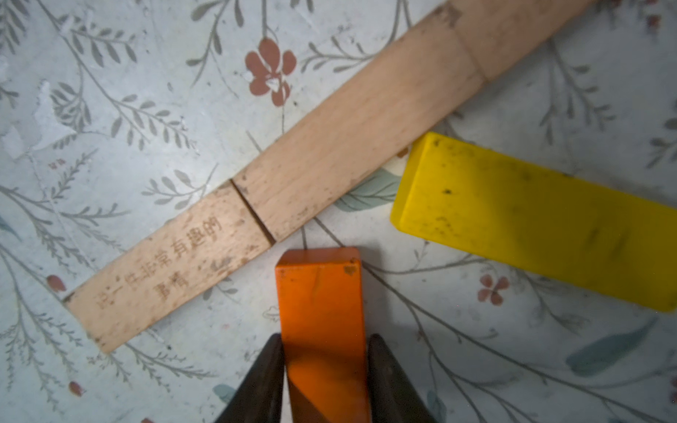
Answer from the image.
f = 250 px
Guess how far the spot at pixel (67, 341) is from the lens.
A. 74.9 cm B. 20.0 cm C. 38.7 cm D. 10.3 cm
D. 10.3 cm
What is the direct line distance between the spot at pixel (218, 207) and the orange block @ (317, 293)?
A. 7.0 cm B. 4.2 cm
B. 4.2 cm
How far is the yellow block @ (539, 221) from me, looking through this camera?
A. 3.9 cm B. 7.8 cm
B. 7.8 cm
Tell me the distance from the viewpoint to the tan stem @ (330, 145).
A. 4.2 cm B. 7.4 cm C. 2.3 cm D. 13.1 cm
B. 7.4 cm
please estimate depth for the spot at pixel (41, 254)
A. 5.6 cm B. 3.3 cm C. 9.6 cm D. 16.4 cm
C. 9.6 cm
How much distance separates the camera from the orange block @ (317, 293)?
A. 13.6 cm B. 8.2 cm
B. 8.2 cm
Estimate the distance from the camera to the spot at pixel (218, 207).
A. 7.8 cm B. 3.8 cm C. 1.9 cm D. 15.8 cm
A. 7.8 cm
